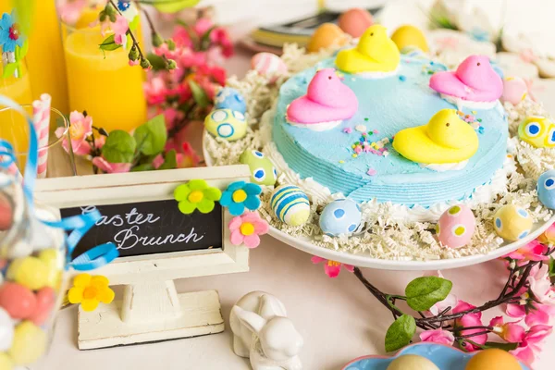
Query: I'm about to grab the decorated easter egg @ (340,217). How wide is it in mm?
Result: 30 millimetres
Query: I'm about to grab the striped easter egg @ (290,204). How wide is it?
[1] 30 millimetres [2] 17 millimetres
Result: [1]
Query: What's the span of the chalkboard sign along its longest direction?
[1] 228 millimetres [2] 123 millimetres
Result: [2]
